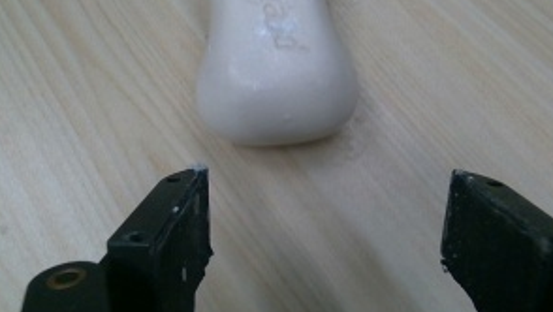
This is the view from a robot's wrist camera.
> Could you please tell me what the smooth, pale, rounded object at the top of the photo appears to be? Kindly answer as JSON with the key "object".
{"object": "bar of soap"}
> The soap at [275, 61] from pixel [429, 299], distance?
91 mm.
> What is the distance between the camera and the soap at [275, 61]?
119 mm.
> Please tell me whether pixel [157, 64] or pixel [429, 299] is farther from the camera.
Pixel [157, 64].
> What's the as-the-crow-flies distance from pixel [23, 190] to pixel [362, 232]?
115 mm.
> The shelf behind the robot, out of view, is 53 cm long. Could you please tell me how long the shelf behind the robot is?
It is 53 cm long.
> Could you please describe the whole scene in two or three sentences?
A smooth, pale bar that looks like soap, with markings pressed into it, lies on a light wood-grain surface. Two black gripper fingers reach in from the lower left and lower right, with open space between them.
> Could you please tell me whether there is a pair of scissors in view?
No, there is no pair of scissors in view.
